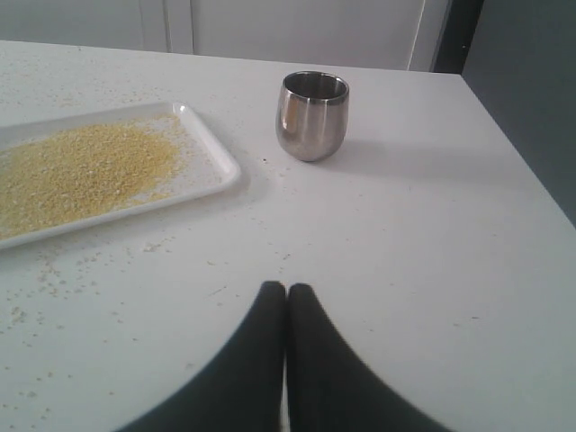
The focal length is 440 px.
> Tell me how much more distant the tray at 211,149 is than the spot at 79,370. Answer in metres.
0.20 meters.
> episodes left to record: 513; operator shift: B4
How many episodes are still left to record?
513 episodes
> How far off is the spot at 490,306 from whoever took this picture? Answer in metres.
0.33 meters.
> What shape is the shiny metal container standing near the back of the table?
It is roughly cylindrical with a round open top.
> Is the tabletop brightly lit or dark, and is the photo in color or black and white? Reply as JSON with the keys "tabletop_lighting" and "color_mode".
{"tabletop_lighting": "bright", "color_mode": "color"}
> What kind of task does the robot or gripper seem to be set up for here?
Scooping or transferring grains
